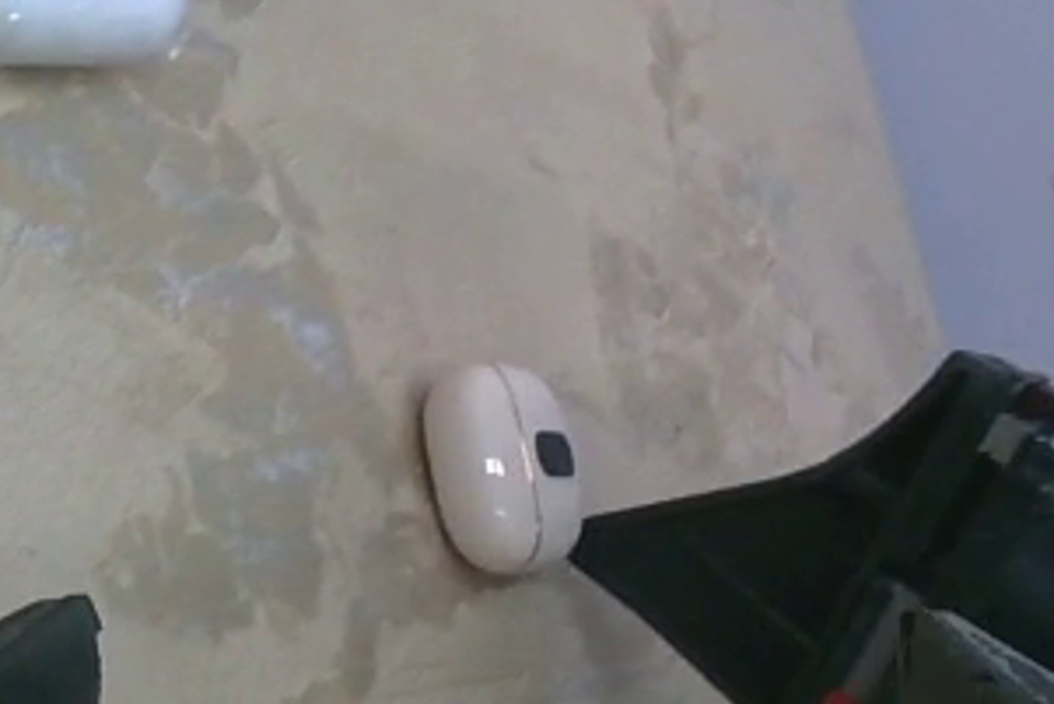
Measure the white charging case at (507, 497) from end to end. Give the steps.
Physical size ≈ 5.2 cm
Endpoints: (480, 367), (524, 572)
Apparent size = √((524 − 480)² + (572 − 367)²) = 210 px
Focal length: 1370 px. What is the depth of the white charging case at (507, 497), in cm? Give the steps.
Distance = focal length × physical size ÷ apparent size = 1370 × 5.2 ÷ 210 = 33.9 cm
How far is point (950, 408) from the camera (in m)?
0.30
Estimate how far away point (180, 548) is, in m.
0.27
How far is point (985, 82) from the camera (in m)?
0.81
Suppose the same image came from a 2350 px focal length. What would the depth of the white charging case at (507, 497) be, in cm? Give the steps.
Distance = focal length × physical size ÷ apparent size = 2350 × 5.2 ÷ 210 = 58.2 cm
